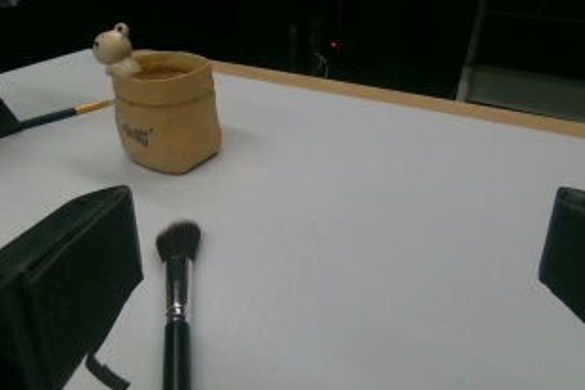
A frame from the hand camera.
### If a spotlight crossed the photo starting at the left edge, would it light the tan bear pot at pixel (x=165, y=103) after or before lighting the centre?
before

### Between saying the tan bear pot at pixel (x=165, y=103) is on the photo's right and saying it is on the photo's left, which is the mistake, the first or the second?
the first

